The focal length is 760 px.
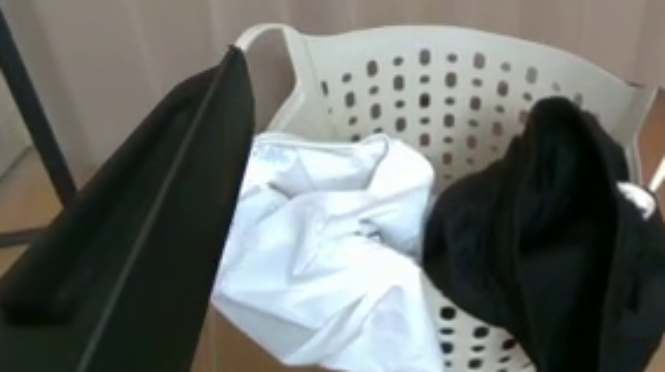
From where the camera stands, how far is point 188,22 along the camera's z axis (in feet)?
3.519

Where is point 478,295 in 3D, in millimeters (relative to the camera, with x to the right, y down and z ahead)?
(126, 94, 647)

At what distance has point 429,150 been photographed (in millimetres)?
1044

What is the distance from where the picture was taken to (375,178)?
748mm

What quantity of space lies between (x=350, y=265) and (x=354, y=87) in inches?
12.76

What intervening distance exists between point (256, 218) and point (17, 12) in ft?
1.699

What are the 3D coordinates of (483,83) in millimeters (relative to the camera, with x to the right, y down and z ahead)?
(194, -131, 954)

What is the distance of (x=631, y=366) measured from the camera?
0.597 meters

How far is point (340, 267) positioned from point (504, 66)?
0.394 metres

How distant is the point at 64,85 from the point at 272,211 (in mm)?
519

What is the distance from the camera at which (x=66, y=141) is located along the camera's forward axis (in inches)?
46.93

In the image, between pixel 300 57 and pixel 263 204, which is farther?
pixel 300 57

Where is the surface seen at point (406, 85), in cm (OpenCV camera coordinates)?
(9.6, -12.8, 96.5)

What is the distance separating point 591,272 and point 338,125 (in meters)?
0.411

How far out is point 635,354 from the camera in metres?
0.599

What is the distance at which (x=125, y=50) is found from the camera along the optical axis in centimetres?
113.1

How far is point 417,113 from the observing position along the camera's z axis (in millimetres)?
995

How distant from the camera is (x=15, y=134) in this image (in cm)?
120.4

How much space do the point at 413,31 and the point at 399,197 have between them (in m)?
0.284
